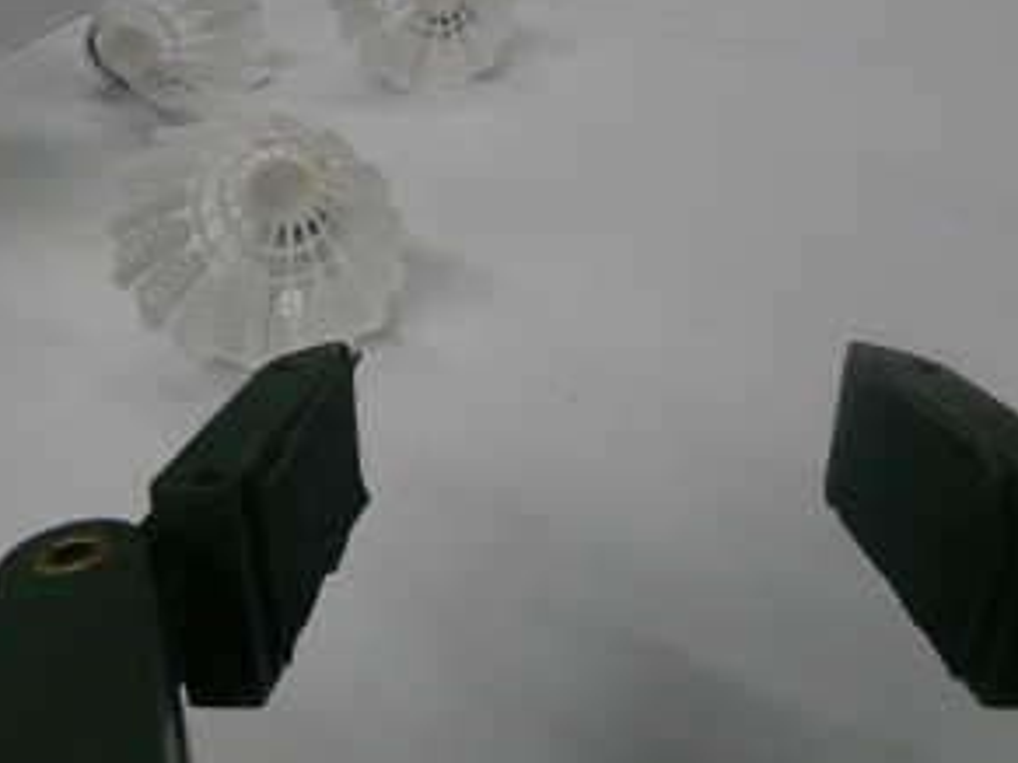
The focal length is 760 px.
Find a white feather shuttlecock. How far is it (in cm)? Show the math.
Location: (176, 40)
Opposite edges: (92, 35), (260, 35)
Span in the image = 260 - 92 = 168 px
True span ≈ 5.9 cm
Distance = focal length · true span / span in the image = 760 · 5.9 / 168 = 26.7 cm
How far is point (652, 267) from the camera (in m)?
0.195
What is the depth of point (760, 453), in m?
0.153
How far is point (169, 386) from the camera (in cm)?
19.0
